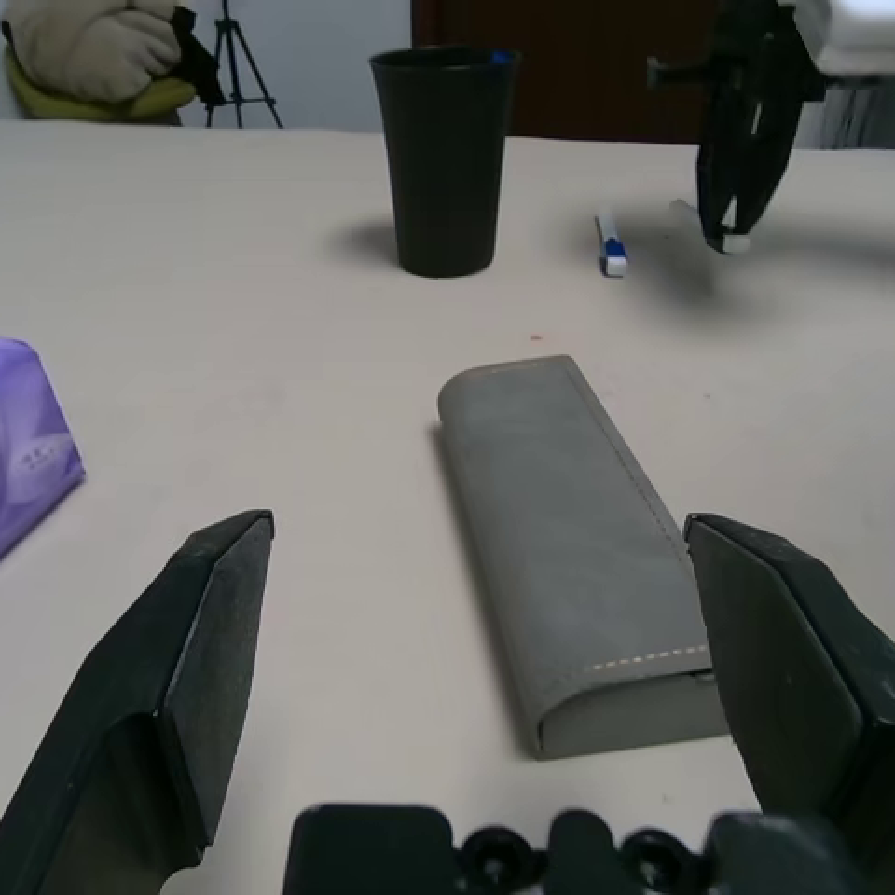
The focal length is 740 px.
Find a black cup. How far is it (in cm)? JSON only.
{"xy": [442, 94], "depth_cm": 36.7}
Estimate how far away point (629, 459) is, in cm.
23.5
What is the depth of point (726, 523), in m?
0.110
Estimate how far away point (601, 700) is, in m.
0.174
